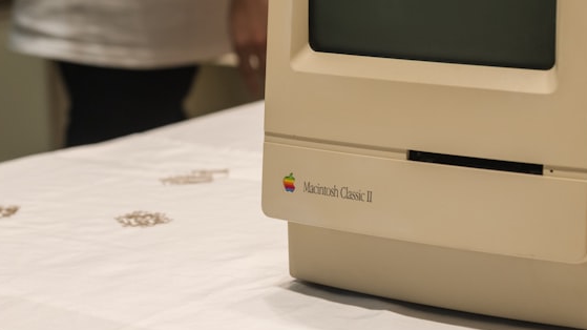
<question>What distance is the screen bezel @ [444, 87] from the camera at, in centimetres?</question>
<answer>113.5 cm.</answer>
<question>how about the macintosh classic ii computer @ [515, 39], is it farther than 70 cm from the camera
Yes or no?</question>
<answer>Yes.</answer>
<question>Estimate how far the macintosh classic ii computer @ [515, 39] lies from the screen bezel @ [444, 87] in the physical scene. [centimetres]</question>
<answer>5.4 cm.</answer>
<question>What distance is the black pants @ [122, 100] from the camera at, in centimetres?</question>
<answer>236.1 cm.</answer>
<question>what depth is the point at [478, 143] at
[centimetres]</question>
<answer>112.4 cm.</answer>
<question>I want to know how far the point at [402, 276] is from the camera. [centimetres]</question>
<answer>118.0 cm.</answer>
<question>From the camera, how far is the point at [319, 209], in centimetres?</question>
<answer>118.2 cm.</answer>
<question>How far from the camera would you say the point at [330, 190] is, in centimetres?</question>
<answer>117.6 cm.</answer>
